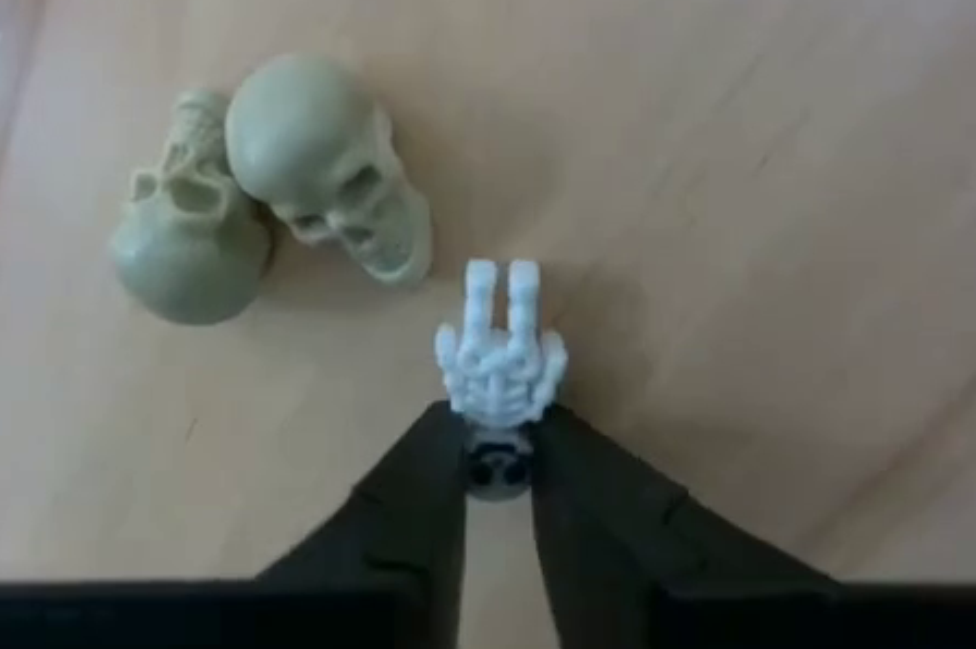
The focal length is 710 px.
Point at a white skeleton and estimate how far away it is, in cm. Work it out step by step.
Location: (499, 362)
Edges: (470, 261), (524, 424)
Span in pixels = sqrt((524 - 470)^2 + (424 - 261)^2) = 172 px
True span ≈ 2.4 cm
Distance from the camera = focal length * true span / span in pixels = 710 * 2.4 / 172 = 9.9 cm
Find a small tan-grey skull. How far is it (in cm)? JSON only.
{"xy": [314, 162], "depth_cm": 8.9}
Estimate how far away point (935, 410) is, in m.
0.094
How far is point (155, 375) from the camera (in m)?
0.127
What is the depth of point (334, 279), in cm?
11.2
